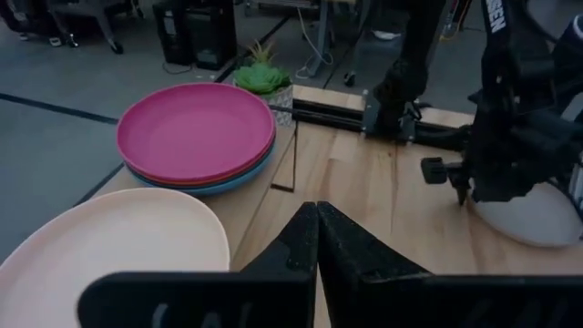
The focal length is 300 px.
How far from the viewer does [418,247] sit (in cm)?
48.4

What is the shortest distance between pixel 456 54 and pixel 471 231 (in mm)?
3224

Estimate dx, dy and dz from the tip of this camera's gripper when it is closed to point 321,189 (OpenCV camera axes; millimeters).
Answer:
(43, 24, 466)

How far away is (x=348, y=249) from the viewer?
0.229 ft

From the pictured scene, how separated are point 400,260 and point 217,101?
0.409 metres

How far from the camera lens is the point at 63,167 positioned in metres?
1.767

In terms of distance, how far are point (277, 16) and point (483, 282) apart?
14.162ft

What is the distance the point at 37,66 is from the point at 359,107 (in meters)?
3.308

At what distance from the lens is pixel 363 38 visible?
291.2 cm

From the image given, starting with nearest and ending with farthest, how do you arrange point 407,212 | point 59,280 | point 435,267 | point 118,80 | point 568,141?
point 59,280 → point 568,141 → point 435,267 → point 407,212 → point 118,80

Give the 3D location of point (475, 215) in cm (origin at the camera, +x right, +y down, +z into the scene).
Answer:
(33.6, 9.0, 54.0)

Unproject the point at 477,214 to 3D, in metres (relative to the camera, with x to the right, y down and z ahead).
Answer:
(0.340, 0.088, 0.541)

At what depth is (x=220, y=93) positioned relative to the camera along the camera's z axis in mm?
436

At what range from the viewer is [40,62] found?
9.100 ft

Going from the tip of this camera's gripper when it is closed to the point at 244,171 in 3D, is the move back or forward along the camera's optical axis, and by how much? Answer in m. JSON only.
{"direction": "forward", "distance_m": 0.229}

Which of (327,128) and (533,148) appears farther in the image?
(327,128)

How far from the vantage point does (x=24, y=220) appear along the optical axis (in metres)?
1.487

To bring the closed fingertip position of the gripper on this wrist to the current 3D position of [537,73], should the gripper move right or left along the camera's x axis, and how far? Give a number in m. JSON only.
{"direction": "right", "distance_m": 0.288}

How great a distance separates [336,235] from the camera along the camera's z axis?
3.06 inches

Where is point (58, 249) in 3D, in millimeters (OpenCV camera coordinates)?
(-221, 77, 274)

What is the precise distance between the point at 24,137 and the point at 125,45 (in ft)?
5.377

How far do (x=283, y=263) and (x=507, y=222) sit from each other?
24.02 inches

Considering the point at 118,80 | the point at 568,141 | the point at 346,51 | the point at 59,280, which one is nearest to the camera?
the point at 59,280

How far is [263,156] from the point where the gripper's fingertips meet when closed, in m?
0.255

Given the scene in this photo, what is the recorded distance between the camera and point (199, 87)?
435 millimetres

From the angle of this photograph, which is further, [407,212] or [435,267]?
[407,212]

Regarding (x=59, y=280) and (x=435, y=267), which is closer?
(x=59, y=280)
